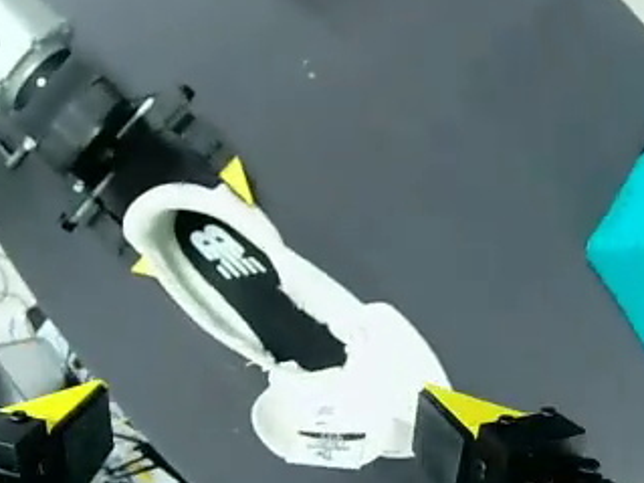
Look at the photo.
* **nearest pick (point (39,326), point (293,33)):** Point (293,33).
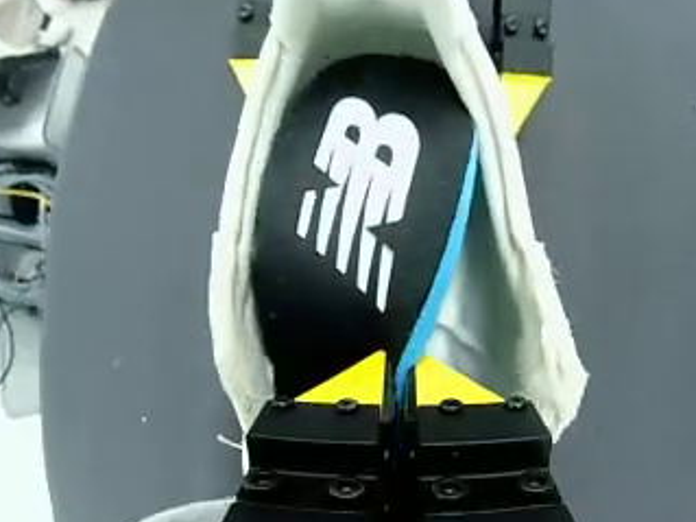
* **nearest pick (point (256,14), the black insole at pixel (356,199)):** The black insole at pixel (356,199).
